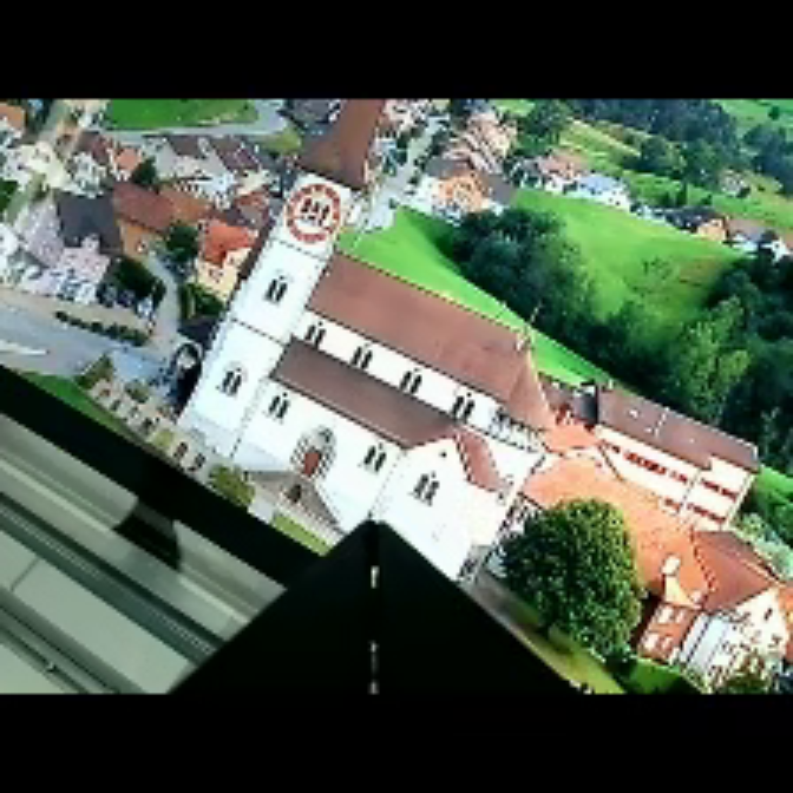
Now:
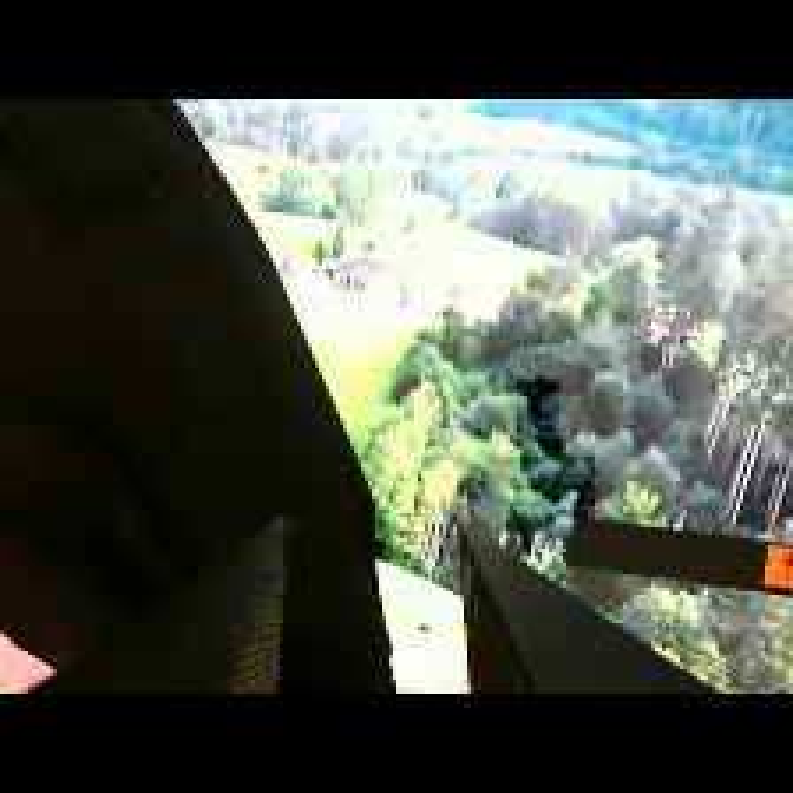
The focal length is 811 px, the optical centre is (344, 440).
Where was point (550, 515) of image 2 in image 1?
out of view
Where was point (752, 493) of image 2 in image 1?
out of view
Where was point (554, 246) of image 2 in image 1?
out of view
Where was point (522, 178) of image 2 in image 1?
out of view
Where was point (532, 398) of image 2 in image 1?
out of view
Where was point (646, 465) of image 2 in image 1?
out of view
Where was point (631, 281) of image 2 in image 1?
out of view
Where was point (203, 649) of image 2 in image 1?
on the gripper
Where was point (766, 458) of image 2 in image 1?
out of view
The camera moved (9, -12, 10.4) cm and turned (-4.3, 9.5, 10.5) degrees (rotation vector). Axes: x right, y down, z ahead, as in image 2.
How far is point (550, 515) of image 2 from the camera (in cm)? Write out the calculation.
In image 1: out of view, so can't triangulate
Depth by eye ≈ 38.3 cm
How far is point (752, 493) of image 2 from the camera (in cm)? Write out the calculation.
In image 1: out of view, so can't triangulate
Depth by eye ≈ 36.9 cm
